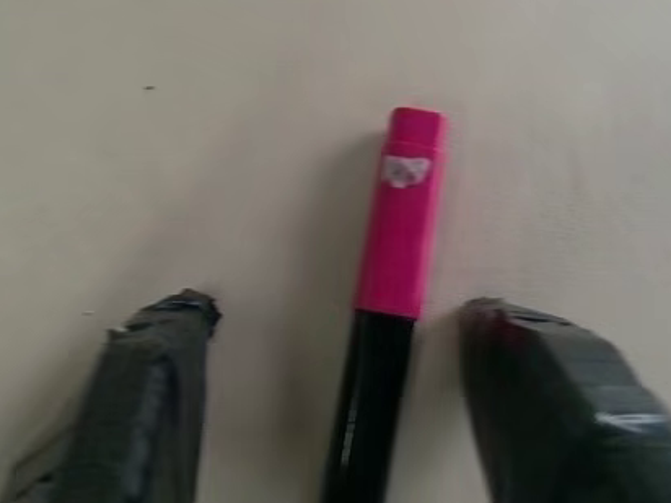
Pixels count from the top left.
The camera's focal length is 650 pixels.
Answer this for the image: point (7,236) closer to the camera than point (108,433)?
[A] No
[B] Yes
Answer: [A]
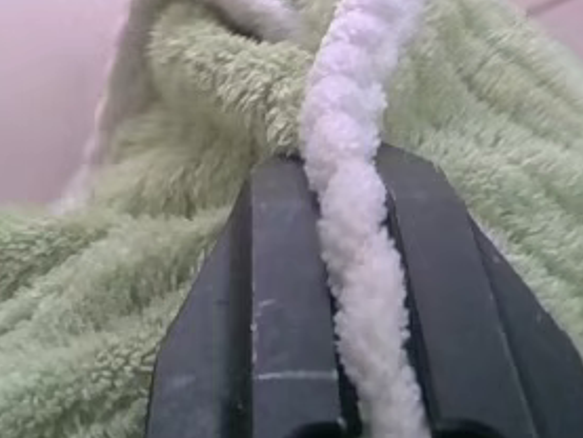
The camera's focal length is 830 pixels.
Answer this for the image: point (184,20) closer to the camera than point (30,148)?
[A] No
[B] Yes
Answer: [B]
